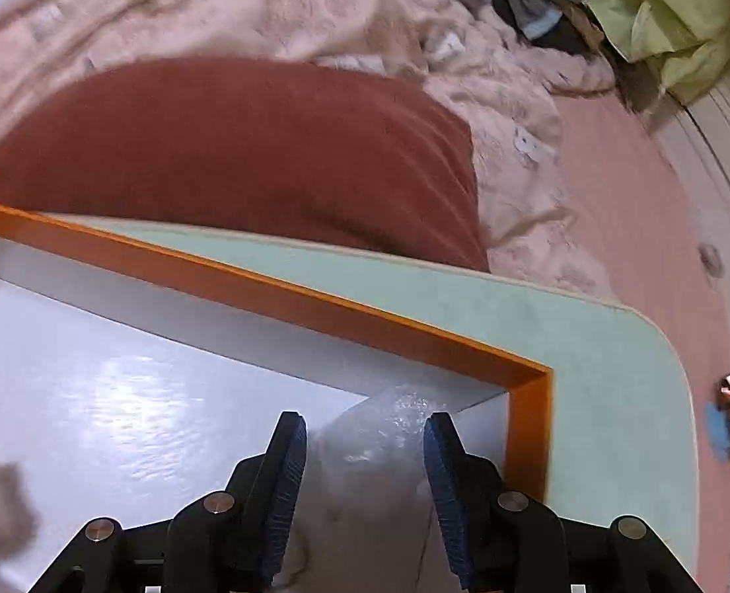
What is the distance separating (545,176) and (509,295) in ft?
0.816

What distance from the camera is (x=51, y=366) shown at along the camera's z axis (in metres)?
0.125

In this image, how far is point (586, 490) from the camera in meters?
0.159

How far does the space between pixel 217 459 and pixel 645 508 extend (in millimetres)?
212

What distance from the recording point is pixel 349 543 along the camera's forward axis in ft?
0.419

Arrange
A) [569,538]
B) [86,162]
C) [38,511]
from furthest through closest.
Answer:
[86,162] > [38,511] > [569,538]

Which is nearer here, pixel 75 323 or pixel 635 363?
pixel 75 323

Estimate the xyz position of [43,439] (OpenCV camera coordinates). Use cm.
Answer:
(-12.6, 5.4, 11.4)

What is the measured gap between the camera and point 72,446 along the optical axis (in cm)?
11.6

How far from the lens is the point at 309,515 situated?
128 mm

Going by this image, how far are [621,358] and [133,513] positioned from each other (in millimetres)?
249

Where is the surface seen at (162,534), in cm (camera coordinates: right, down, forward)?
(-3.8, 4.4, 6.0)

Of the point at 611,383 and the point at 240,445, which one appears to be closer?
the point at 240,445

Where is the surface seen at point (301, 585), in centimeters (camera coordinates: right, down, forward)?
(-2.3, 10.3, 11.8)

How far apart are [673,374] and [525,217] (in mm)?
206

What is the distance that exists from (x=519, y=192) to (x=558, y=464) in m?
0.270

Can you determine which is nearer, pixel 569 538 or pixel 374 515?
pixel 569 538

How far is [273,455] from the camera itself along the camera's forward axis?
86 mm

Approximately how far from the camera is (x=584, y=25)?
1.823ft

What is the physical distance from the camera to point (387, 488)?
0.450 feet

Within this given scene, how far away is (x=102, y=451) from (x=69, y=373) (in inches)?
1.34

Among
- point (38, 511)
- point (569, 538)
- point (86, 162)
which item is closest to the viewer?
point (569, 538)

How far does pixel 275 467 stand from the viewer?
81 millimetres
